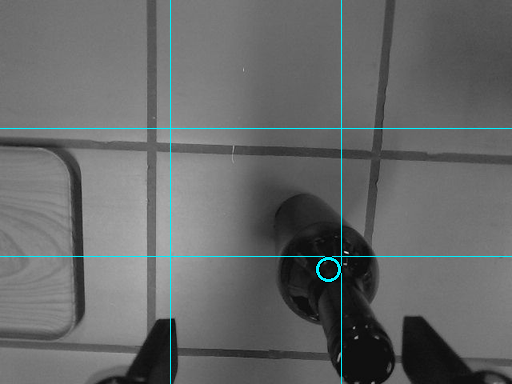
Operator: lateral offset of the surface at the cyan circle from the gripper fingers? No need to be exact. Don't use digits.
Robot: Right by three centimetres.
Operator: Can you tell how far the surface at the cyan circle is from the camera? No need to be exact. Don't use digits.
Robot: Twenty-three centimetres.
